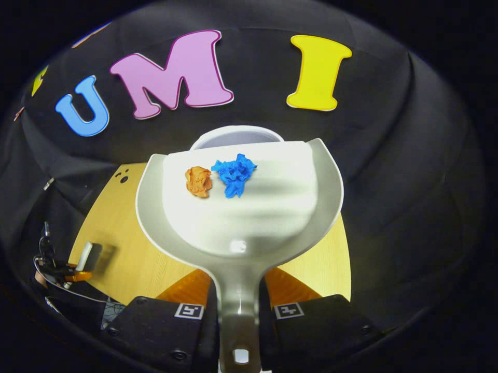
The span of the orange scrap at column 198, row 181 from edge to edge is 2.7 centimeters.
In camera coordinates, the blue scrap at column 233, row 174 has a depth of 16.8 centimeters.
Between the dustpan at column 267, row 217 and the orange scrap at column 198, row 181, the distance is 8.0 centimeters.
